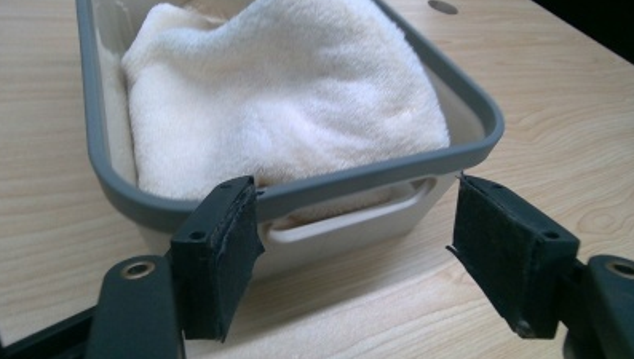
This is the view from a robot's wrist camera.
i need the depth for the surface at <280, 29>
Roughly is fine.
roughly 16 centimetres
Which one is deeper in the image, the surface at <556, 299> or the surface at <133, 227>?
the surface at <133, 227>
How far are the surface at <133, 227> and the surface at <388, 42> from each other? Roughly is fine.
roughly 17 centimetres
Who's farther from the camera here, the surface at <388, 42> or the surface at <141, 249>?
the surface at <141, 249>
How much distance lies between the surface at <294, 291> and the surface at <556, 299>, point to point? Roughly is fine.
roughly 14 centimetres
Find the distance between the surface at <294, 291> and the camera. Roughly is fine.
roughly 19 centimetres
